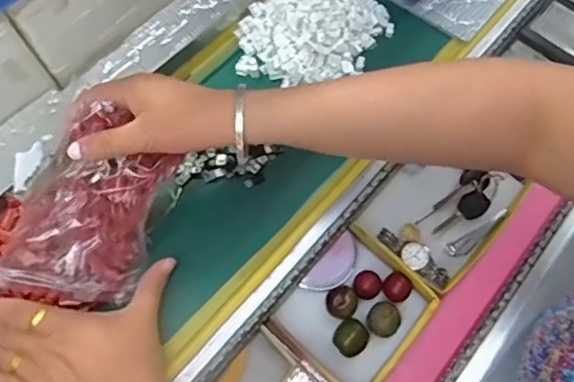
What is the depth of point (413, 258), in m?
0.52
